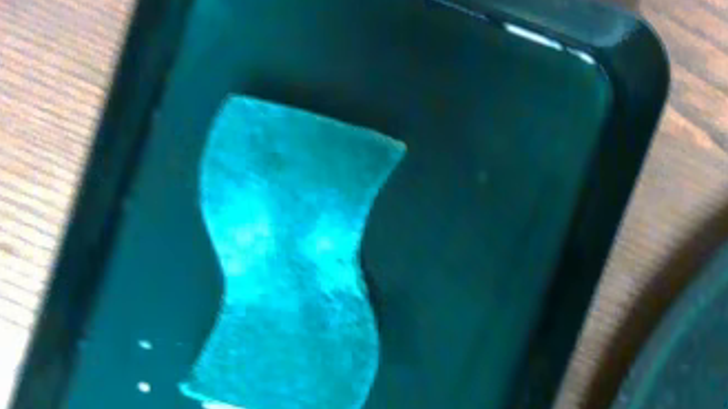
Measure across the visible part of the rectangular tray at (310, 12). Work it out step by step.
True size: about 18.9 cm
Edges: (73, 208), (562, 371)
Apparent size = sqrt((562 - 73)^2 + (371 - 208)^2) = 515 px
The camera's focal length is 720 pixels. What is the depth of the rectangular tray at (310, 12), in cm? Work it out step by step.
Distance = focal length * true size / apparent size = 720 * 18.9 / 515 = 26.4 cm
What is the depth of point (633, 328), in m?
0.309
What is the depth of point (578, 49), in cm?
29.0
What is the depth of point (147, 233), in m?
0.284
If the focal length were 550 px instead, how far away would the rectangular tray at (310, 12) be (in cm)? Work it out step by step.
Distance = focal length * true size / apparent size = 550 * 18.9 / 515 = 20.2 cm
